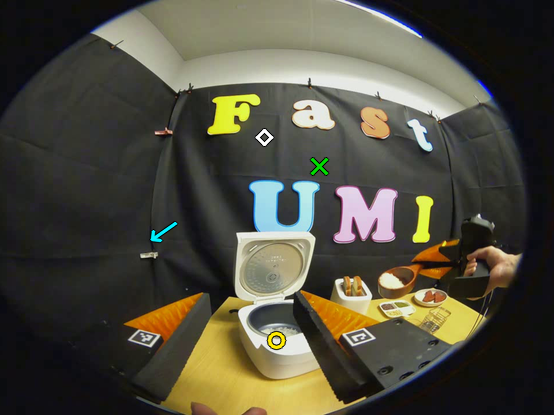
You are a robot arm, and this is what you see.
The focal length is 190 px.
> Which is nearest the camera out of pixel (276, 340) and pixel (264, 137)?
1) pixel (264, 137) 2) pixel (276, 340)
2)
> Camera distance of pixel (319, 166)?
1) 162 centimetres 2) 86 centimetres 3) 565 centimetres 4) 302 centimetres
2)
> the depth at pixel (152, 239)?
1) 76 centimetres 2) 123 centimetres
1)
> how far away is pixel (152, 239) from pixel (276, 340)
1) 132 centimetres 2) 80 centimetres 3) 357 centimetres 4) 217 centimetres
2)
